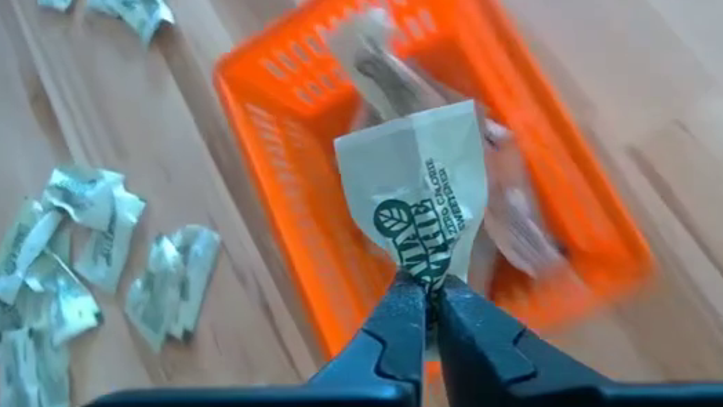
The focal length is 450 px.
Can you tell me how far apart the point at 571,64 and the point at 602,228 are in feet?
0.30

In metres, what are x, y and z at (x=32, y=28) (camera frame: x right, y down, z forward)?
(-0.235, -0.125, 0.338)

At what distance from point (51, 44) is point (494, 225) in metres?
0.33

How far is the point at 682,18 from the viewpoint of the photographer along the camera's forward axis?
188mm

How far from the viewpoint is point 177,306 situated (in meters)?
0.25

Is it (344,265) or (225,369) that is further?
(225,369)

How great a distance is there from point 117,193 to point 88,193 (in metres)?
0.02

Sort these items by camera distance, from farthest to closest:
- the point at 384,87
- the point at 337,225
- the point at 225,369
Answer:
the point at 225,369 > the point at 337,225 > the point at 384,87

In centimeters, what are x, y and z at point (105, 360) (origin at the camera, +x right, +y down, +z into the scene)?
(-15.0, 9.3, 27.0)

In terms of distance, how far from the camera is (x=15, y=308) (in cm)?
28.7

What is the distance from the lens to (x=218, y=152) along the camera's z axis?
26.5cm

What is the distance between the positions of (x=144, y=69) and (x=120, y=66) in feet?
0.07

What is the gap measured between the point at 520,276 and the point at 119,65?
0.920 ft

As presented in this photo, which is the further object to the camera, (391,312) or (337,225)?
(337,225)

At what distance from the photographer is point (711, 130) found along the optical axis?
7.01 inches

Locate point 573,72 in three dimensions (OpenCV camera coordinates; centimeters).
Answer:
(9.8, -6.0, 20.2)

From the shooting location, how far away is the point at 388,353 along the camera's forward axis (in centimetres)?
6.6

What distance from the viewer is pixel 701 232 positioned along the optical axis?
17.4 centimetres

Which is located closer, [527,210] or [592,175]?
[592,175]

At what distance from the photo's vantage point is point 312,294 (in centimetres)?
17.0

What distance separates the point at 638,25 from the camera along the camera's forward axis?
19.4 cm

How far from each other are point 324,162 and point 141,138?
5.08 inches

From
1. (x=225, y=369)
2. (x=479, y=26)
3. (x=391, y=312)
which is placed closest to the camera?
(x=391, y=312)
